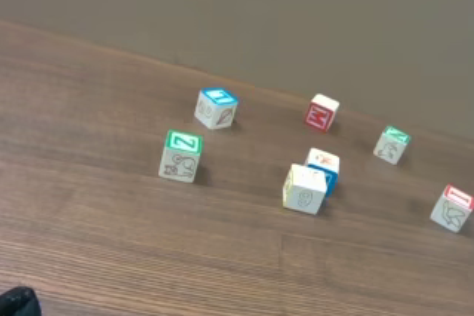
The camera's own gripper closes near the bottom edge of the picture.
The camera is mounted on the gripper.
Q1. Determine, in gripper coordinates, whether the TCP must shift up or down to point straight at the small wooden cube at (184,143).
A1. down

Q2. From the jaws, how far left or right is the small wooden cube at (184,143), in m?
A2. left: 0.079 m

